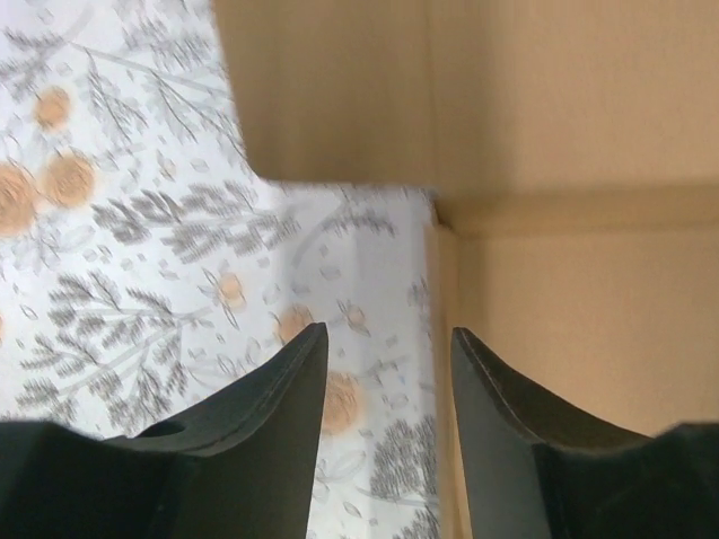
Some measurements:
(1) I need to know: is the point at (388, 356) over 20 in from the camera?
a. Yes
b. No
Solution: b. No
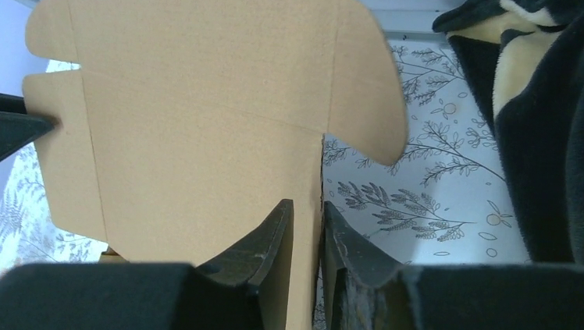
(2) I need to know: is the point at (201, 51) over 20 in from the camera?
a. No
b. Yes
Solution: a. No
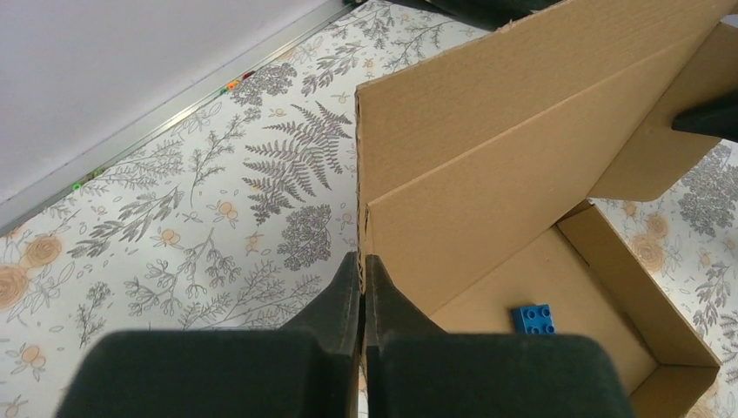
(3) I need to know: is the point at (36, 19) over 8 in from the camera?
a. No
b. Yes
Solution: b. Yes
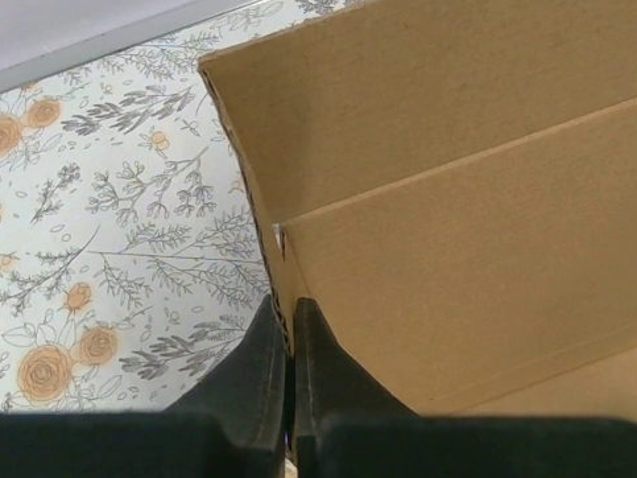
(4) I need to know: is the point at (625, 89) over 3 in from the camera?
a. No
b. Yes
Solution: b. Yes
